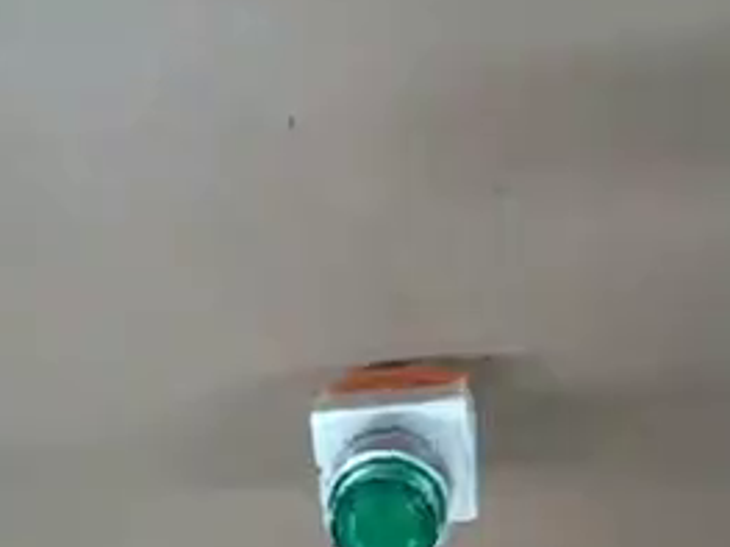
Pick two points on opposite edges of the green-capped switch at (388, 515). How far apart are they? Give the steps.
Real size ≈ 2.5 cm
Opposite edges: (326, 515), (448, 515)
Size in pixels = 448 - 326 = 122 px
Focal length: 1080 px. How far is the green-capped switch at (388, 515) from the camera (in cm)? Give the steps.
Distance from the camera = focal length · real size / size in pixels = 1080 · 2.5 / 122 = 22.1 cm
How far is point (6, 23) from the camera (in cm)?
27.1
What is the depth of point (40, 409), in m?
0.294
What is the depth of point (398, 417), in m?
0.245
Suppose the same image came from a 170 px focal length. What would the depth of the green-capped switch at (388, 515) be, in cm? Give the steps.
Distance from the camera = focal length · real size / size in pixels = 170 · 2.5 / 122 = 3.5 cm
